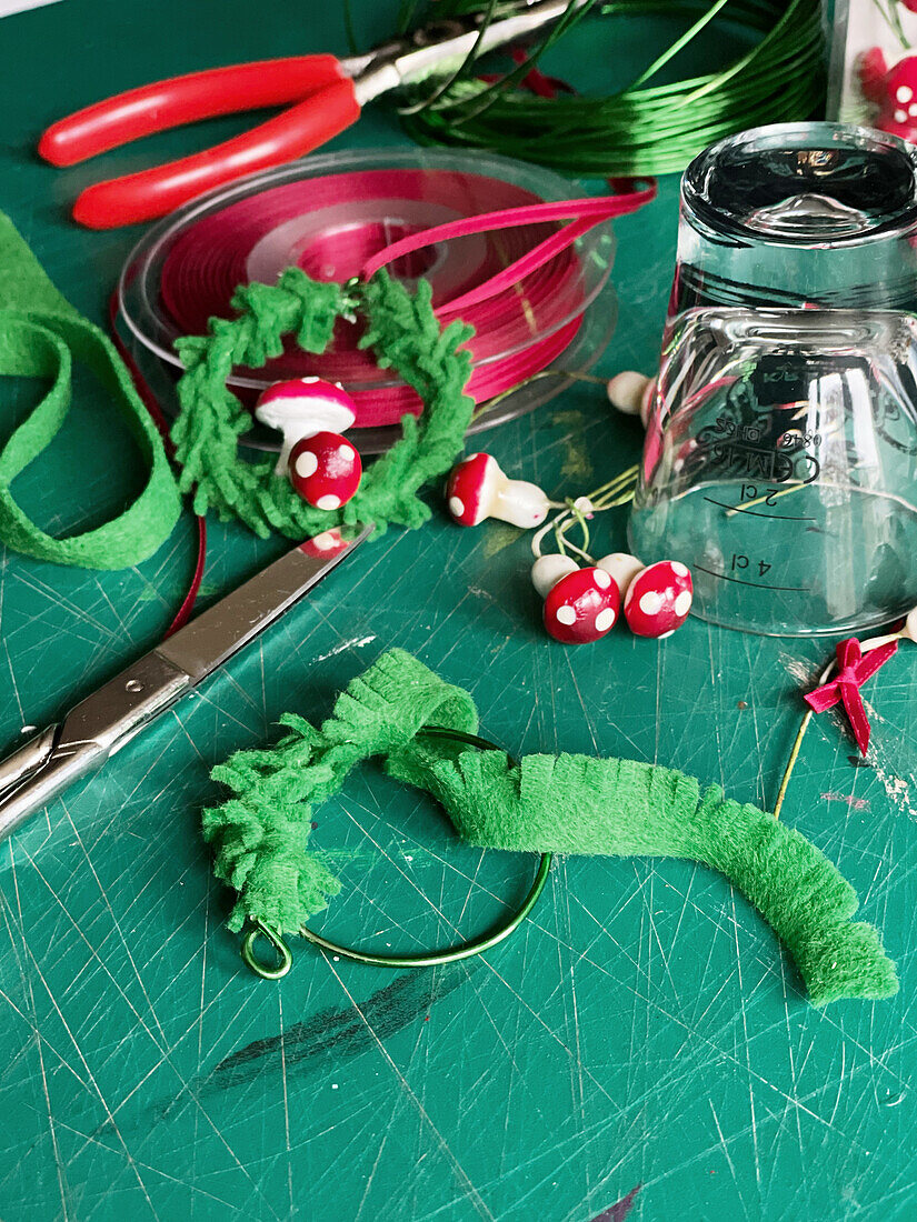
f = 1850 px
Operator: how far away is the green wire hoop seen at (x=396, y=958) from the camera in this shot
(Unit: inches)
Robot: 10.4 inches
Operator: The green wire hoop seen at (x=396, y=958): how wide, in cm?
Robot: 4.5 centimeters
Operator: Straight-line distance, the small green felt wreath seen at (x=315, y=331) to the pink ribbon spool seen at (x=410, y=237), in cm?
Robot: 3.1 centimeters
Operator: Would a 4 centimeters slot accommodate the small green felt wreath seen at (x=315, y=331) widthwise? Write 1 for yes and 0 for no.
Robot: 0
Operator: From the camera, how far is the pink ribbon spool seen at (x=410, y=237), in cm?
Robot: 34.2 centimeters
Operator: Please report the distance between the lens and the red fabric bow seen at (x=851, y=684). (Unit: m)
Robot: 0.288 meters
